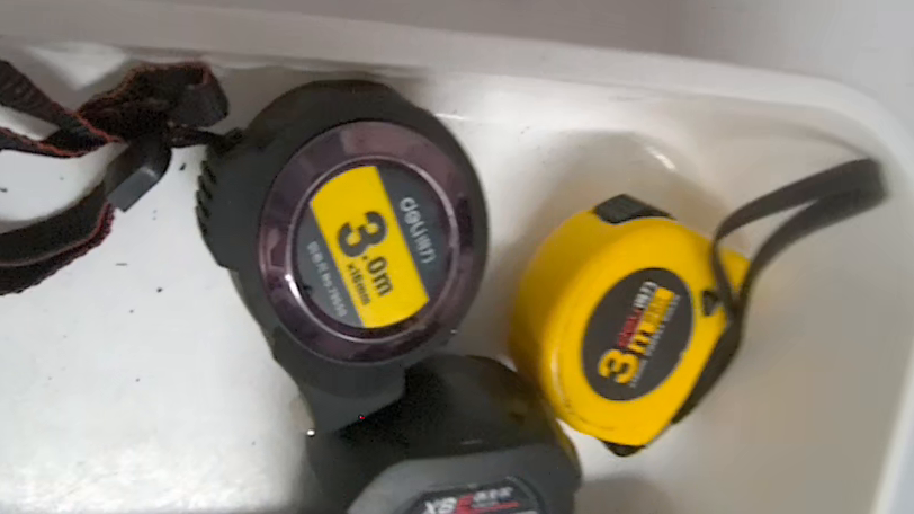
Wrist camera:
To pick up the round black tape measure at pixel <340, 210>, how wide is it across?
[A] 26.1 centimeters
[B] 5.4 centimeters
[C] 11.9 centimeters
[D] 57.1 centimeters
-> [B]
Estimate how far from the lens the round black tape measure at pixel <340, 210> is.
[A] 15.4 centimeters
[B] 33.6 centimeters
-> [A]
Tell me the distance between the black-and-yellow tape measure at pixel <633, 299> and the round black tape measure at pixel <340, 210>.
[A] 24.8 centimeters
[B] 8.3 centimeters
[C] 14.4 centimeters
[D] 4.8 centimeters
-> [B]
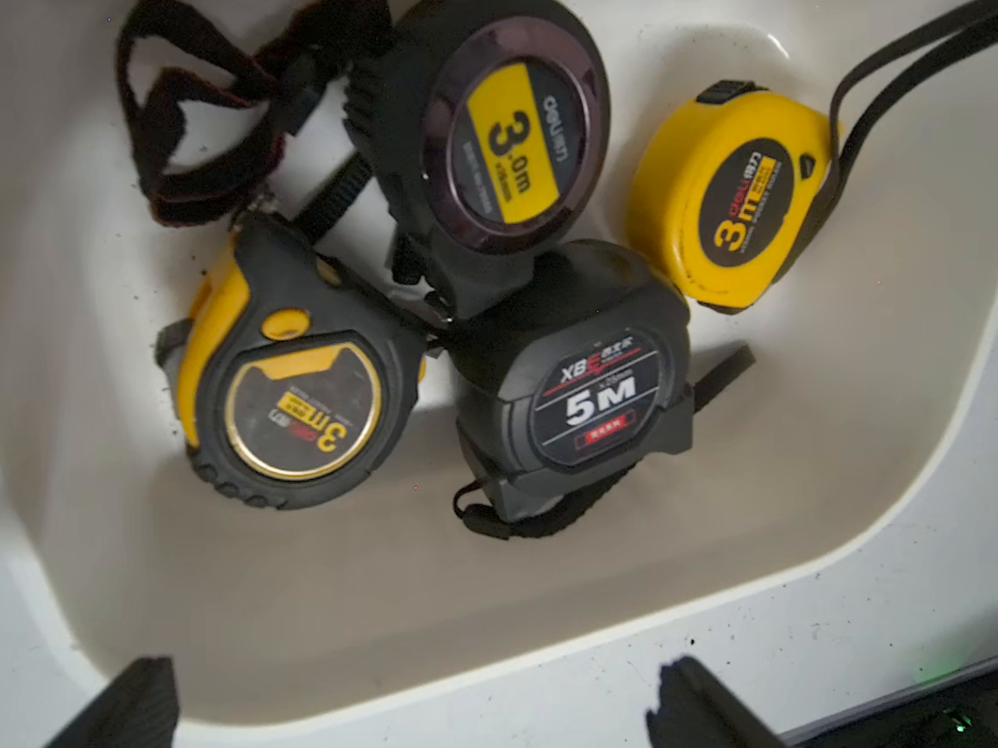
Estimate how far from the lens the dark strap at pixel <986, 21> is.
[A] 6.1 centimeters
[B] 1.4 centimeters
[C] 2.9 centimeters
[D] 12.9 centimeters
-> [D]
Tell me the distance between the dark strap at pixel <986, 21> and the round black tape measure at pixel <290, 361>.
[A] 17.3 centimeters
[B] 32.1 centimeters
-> [A]
